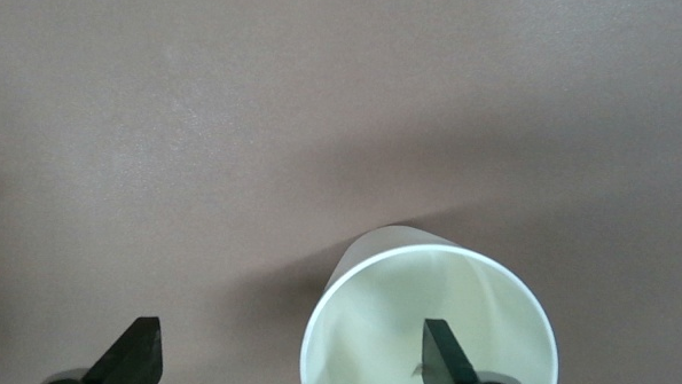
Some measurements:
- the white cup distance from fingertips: 7.1 centimetres
